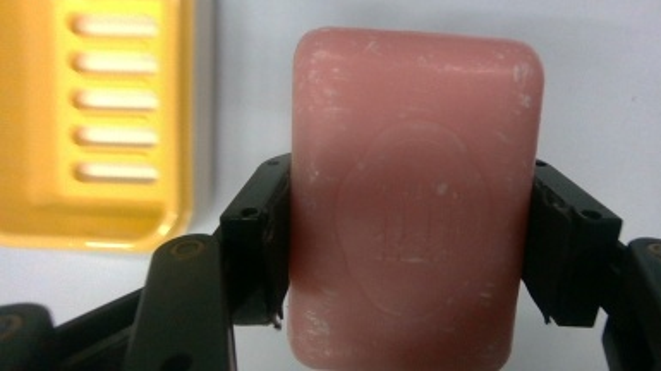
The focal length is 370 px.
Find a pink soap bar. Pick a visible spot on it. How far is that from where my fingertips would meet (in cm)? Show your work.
Where the fingertips would meet: pixel (392, 186), depth ≈ 11.2 cm
Pink soap bar: pixel (412, 198), depth ≈ 6.8 cm
Ahead = object depth - fingertip depth = 6.8 - 11.2 = -4.4 cm
Right of the fingertips ≈ 0.0 cm
Down from the fingertips ≈ 0.0 cm
Distance = sqrt(ahead^2 + right^2 + down^2) = sqrt((-4.4)^2 + 0.0^2 + 0.0^2) = 4.4 cm
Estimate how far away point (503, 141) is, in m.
0.067
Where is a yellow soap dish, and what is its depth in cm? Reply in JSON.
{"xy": [103, 105], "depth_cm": 17.6}
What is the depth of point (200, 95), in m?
0.162
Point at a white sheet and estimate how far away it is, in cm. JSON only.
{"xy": [634, 62], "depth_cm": 17.7}
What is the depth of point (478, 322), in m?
0.073
